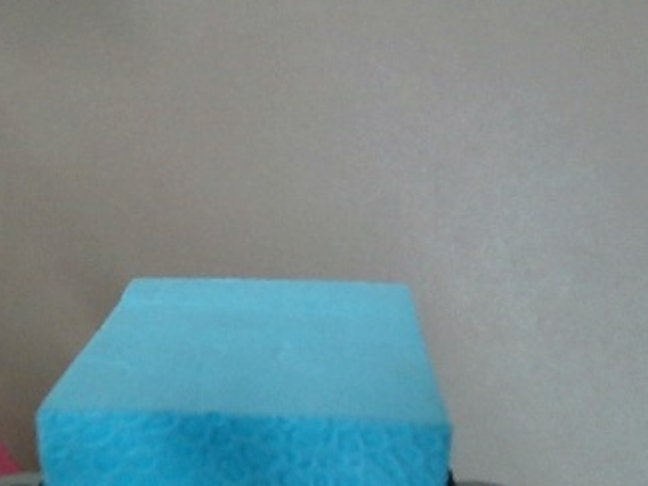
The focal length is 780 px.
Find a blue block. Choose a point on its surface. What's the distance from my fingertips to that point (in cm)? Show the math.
Where the fingertips would meet: pixel (262, 463), depth: about 16.4 cm
Blue block: pixel (246, 441), depth: about 10.5 cm
Forward = object depth - fingertip depth = 10.5 - 16.4 = -5.9 cm
Right of the fingertips: about 0.1 cm
Down from the fingertips: about -2.5 cm
Straight-line distance = sqrt(forward^2 + right^2 + down^2) = sqrt((-5.9)^2 + 0.1^2 + (-2.5)^2) = 6.4 cm
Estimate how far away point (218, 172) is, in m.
0.445
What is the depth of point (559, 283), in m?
0.481
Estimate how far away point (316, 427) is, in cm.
10.5
